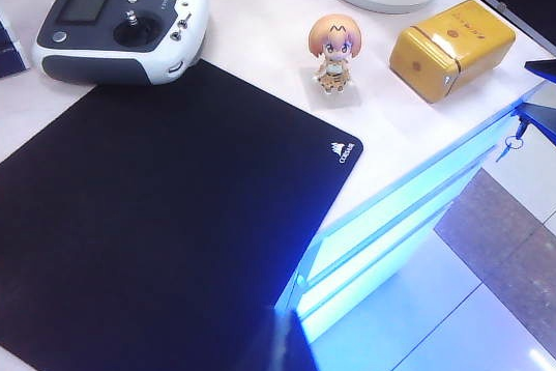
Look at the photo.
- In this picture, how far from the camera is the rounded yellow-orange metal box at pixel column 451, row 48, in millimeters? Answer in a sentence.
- Relative to the camera, the rounded yellow-orange metal box at pixel column 451, row 48 sits at a depth of 542 mm.
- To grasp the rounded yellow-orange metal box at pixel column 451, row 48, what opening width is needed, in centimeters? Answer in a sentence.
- Width-wise, the rounded yellow-orange metal box at pixel column 451, row 48 comes in at 9.1 cm.
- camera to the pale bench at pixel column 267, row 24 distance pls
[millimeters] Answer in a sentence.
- In camera coordinates, the pale bench at pixel column 267, row 24 has a depth of 602 mm.
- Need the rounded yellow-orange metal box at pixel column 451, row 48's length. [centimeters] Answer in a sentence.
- Along its longest axis, the rounded yellow-orange metal box at pixel column 451, row 48 measures 14.6 cm.
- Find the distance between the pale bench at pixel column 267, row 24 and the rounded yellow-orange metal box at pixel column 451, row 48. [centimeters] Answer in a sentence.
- The distance separating the pale bench at pixel column 267, row 24 and the rounded yellow-orange metal box at pixel column 451, row 48 is roughly 23.2 cm.
